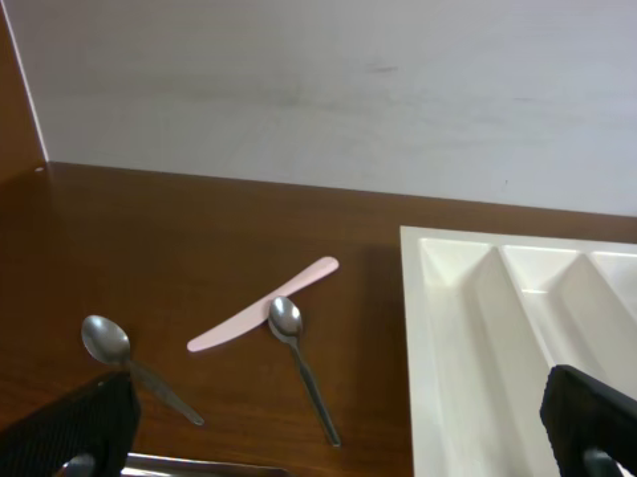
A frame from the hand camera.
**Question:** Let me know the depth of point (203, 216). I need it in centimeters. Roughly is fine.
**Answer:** Maybe 54 centimeters.

